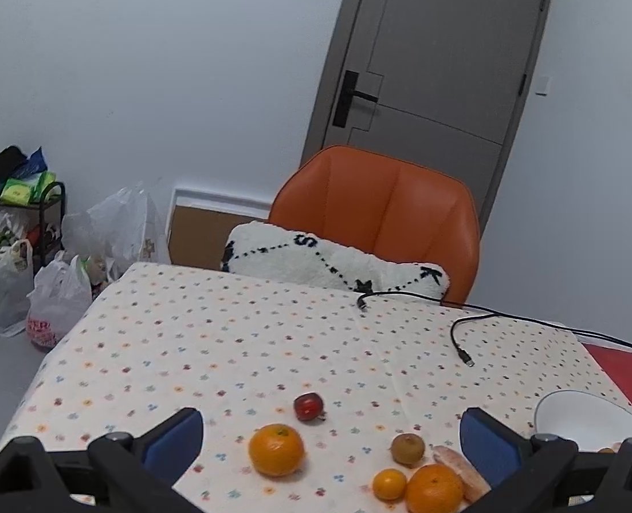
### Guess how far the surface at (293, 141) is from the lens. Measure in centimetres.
Maybe 172.2 centimetres.

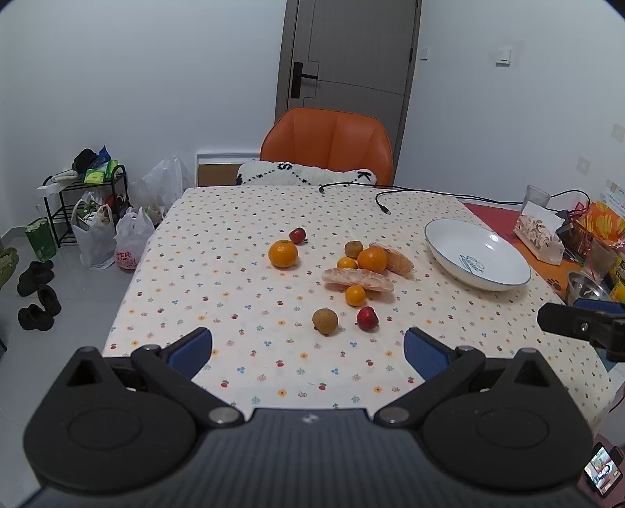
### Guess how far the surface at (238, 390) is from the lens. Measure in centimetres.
Maybe 23.8 centimetres.

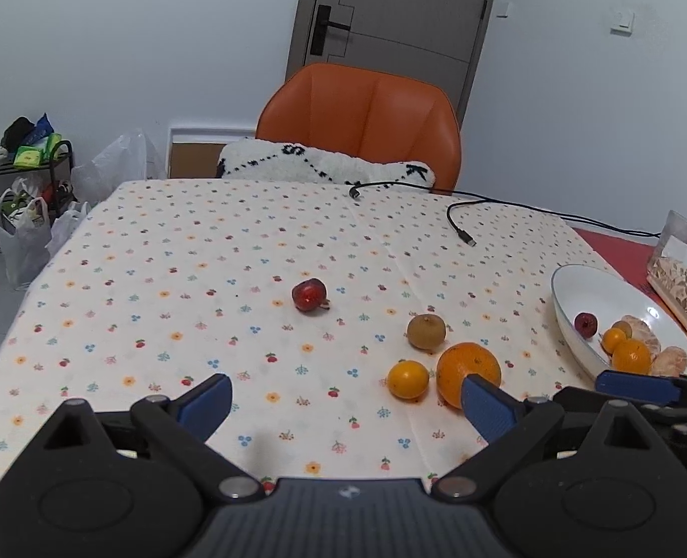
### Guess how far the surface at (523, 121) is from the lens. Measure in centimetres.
Maybe 130.1 centimetres.

